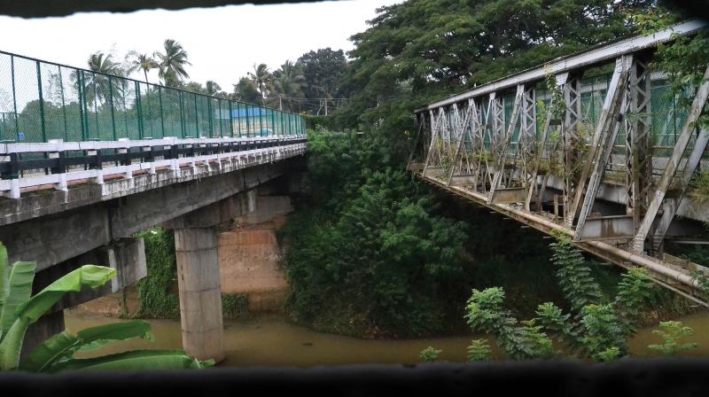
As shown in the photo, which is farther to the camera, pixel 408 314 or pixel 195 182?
pixel 408 314

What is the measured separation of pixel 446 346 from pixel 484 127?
756 cm

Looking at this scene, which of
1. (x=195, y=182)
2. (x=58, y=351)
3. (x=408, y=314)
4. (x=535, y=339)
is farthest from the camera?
(x=408, y=314)

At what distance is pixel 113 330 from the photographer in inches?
174

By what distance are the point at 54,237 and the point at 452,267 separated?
1268 centimetres

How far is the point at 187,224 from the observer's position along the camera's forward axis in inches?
736

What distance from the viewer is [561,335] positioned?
8070 millimetres

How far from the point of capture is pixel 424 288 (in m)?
20.4

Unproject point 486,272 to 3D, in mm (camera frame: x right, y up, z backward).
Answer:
(4469, -2513, -21406)

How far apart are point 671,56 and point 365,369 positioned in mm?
6009

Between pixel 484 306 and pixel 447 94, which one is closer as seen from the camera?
pixel 484 306

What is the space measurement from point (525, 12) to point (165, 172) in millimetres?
16551

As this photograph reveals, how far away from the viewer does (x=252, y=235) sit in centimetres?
2588

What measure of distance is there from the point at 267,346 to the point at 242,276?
506 cm

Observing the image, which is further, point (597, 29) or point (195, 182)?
point (597, 29)

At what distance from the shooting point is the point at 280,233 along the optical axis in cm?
2578

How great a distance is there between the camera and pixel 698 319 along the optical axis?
20188mm

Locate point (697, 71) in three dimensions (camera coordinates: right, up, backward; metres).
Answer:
(3.02, 1.12, -5.57)

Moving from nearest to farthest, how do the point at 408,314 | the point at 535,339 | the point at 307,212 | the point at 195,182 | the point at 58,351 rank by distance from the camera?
the point at 58,351, the point at 535,339, the point at 195,182, the point at 408,314, the point at 307,212

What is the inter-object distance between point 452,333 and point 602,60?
13.7m

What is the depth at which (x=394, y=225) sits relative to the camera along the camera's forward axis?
2020cm

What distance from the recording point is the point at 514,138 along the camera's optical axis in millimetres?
17297

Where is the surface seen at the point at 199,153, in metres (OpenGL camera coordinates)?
(-3.70, 1.07, -15.06)
